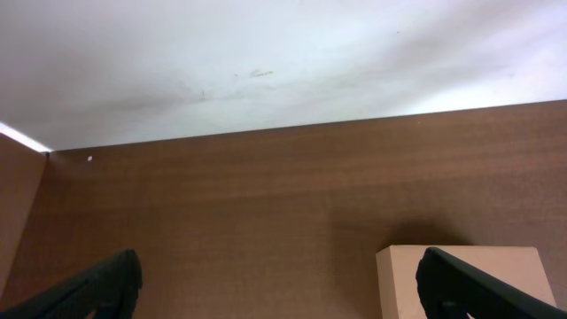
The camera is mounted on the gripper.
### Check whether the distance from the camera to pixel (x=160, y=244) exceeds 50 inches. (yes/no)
No.

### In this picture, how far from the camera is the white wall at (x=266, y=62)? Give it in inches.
17.9 inches.

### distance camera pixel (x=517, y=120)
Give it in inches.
23.2 inches.

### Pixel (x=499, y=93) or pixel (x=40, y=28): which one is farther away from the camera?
Pixel (x=499, y=93).

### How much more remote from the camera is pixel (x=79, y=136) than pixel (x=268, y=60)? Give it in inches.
6.4 inches.

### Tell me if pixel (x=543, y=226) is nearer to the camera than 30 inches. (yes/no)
Yes.

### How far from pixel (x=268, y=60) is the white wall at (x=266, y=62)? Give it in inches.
0.2 inches.

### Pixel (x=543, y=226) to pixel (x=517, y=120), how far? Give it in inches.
8.7 inches.

